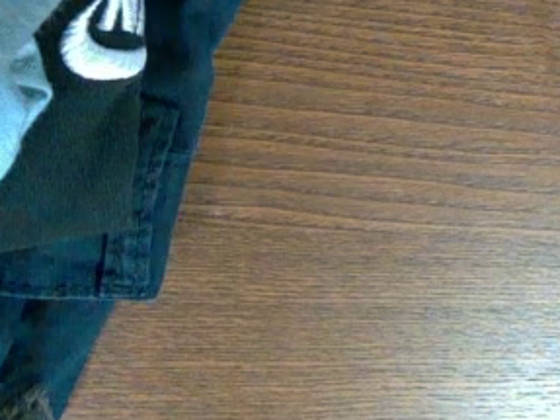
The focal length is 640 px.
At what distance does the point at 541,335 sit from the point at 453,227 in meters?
0.052

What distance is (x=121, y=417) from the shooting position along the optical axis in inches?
8.10

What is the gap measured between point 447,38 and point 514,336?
102 millimetres

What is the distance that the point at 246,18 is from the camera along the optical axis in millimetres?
179

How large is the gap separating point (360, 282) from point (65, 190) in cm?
9.5

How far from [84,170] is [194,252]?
0.058 meters

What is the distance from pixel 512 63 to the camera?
186mm

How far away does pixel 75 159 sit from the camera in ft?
0.464

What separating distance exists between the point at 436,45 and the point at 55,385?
5.80 inches

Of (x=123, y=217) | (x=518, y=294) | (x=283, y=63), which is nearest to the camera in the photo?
(x=123, y=217)

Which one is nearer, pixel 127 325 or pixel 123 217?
pixel 123 217

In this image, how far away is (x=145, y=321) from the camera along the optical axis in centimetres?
19.9

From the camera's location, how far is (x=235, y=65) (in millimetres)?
182

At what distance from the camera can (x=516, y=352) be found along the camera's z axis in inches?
8.28

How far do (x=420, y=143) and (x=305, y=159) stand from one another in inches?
1.41

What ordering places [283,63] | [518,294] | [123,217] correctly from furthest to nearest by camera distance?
1. [518,294]
2. [283,63]
3. [123,217]

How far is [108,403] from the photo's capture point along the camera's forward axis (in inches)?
8.05

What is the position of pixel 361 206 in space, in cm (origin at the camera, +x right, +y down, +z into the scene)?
(2.6, -0.1, 19.4)

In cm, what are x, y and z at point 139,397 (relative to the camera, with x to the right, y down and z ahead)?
(-4.2, 5.8, 20.5)

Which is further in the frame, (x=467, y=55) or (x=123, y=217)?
(x=467, y=55)

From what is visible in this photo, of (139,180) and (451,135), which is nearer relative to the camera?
(139,180)

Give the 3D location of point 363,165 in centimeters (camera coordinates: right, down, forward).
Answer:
(2.6, -1.4, 19.1)

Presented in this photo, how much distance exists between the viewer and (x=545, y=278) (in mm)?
204
